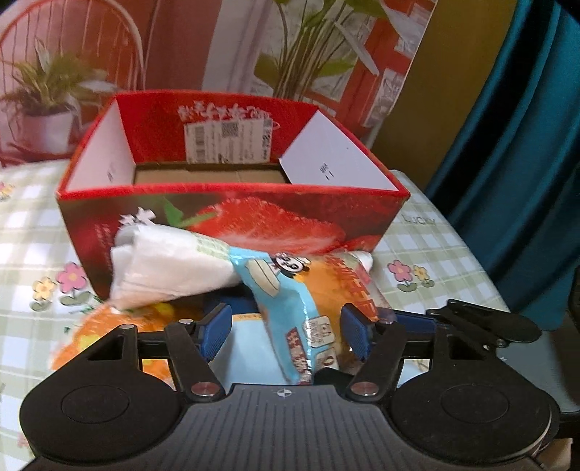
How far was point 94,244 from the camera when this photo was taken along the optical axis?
152 millimetres

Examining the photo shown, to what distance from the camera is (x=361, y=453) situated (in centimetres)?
3.8

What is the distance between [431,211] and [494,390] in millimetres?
544

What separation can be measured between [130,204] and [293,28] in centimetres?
41.3

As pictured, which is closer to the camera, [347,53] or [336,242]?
[336,242]

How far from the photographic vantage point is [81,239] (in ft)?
0.475

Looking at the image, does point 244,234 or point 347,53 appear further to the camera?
point 347,53

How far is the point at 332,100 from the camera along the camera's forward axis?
475 millimetres

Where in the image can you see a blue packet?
[290,307]

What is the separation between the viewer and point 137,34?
276 millimetres

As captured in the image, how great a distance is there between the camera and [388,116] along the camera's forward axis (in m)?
0.507

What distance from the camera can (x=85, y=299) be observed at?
19.8cm

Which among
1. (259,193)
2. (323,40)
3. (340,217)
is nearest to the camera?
(259,193)

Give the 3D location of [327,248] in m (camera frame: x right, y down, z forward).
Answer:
(0.040, 0.004, 0.244)

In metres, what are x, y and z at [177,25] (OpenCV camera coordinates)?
(-0.165, -0.340, 0.290)

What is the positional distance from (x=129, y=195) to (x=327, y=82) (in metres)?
0.450

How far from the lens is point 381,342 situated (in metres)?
0.082

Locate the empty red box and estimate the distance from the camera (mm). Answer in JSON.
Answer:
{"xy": [232, 224], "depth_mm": 181}

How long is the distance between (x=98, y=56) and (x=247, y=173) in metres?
0.335
